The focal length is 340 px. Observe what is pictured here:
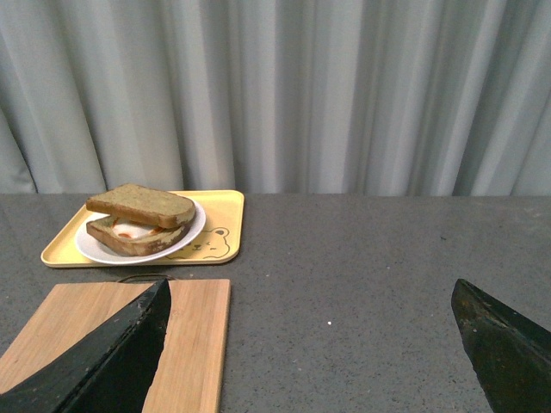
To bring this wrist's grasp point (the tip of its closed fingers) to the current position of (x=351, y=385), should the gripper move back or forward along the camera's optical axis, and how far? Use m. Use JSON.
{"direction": "forward", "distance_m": 0.252}

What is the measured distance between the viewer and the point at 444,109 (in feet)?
2.170

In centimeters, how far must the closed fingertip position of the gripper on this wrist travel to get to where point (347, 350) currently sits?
32.8

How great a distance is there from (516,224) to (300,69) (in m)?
0.495

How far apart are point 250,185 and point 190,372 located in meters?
0.471

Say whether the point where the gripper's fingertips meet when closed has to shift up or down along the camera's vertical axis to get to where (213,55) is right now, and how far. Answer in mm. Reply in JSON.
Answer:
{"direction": "up", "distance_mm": 300}

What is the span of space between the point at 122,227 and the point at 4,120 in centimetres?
37.8

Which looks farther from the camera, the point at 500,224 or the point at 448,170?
the point at 448,170

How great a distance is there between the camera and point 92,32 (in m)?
0.576

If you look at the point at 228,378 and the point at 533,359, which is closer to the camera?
the point at 533,359

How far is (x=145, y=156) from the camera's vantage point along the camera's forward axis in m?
0.681

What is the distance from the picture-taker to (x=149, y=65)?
0.607m

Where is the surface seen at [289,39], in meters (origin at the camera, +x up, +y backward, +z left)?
(0.307, -0.610, -0.024)

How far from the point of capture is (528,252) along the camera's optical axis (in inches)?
21.67

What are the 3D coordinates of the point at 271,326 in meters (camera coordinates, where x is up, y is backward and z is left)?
(-0.142, -0.420, 0.005)

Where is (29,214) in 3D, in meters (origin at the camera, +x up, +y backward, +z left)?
(-0.008, -0.667, 0.484)

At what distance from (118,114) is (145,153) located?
8.6cm

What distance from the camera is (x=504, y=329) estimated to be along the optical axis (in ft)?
0.258

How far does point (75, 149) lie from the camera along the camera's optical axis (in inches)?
26.65

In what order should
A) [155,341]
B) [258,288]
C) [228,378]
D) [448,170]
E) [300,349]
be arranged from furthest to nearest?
1. [448,170]
2. [258,288]
3. [300,349]
4. [228,378]
5. [155,341]

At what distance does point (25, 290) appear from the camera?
1.571ft

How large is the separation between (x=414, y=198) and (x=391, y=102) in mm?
204

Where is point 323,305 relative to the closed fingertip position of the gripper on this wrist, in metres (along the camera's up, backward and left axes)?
(-0.102, -0.349, -0.054)

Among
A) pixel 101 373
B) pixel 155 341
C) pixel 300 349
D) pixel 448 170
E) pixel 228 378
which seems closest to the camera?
pixel 101 373

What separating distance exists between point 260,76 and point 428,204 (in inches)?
16.45

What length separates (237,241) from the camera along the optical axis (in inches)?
22.24

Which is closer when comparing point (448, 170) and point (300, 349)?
point (300, 349)
